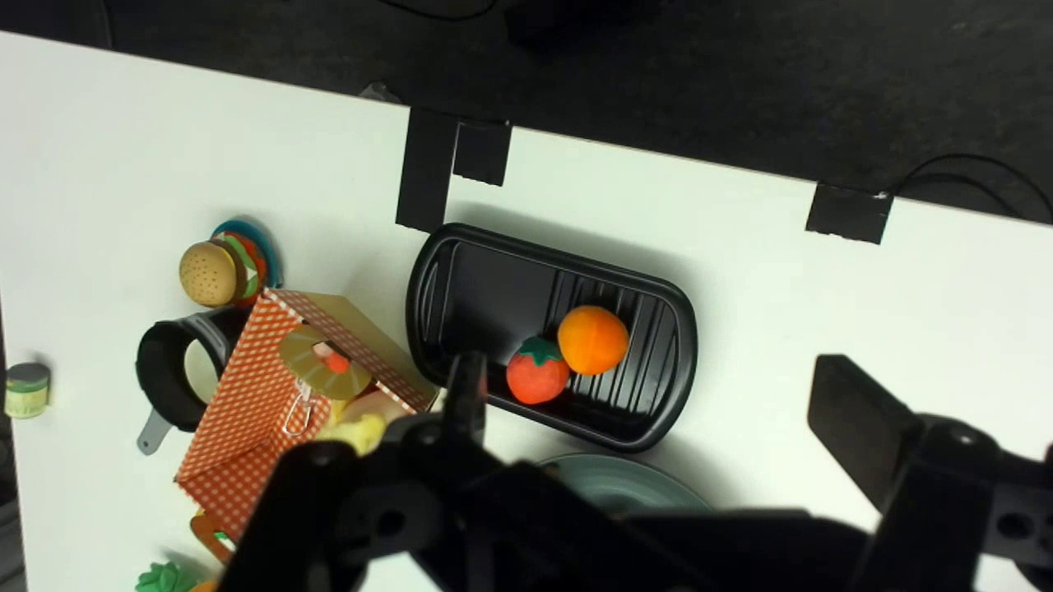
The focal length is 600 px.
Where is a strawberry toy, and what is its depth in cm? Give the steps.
Pixel: (539, 371)
Edges: (518, 399), (557, 347)
Size in pixels = √((557 − 518)² + (399 − 347)²) = 65 px
Physical size ≈ 5.5 cm
Depth = focal length × physical size ÷ size in pixels = 600 × 5.5 ÷ 65 = 50.8 cm
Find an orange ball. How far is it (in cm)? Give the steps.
Pixel: (594, 335)
Edges: (577, 307), (608, 370)
Size in pixels = √((608 − 577)² + (370 − 307)²) = 70 px
Physical size ≈ 5.6 cm
Depth = focal length × physical size ÷ size in pixels = 600 × 5.6 ÷ 70 = 48.0 cm
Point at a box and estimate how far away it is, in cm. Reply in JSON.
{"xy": [239, 445], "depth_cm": 63.8}
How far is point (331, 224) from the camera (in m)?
0.592
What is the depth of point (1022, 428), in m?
0.419
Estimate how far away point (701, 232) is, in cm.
46.6
